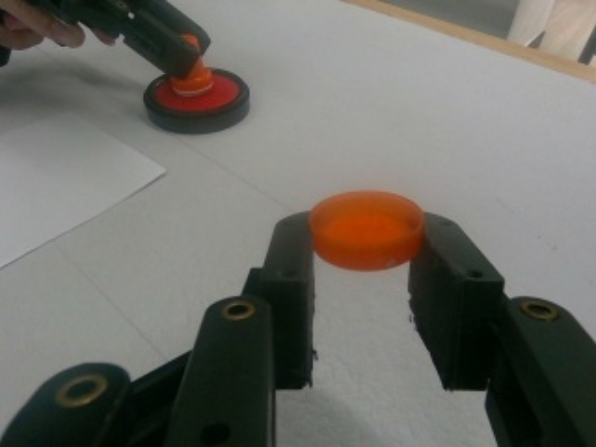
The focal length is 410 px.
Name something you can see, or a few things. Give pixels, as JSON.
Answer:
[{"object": "orange cap", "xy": [365, 228]}]

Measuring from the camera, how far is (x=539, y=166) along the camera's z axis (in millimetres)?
243

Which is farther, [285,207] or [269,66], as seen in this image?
[269,66]

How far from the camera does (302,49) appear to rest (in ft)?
1.180

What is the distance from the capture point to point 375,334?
0.532ft

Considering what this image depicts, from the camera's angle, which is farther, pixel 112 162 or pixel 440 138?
pixel 440 138

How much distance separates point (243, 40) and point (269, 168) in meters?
0.192

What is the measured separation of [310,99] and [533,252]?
0.602 feet

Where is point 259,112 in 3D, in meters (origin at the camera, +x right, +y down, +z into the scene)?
(-0.026, -0.076, 0.282)

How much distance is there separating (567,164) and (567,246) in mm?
78

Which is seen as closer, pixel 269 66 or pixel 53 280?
pixel 53 280

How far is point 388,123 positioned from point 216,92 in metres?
0.118

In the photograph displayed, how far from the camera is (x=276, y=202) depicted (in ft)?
0.715

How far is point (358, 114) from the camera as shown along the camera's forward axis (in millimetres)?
284

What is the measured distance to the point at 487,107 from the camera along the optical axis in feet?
0.970

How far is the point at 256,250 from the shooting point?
0.193m

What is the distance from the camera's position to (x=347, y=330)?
0.537 feet

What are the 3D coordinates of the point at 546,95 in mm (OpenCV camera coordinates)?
(200, -103, 310)
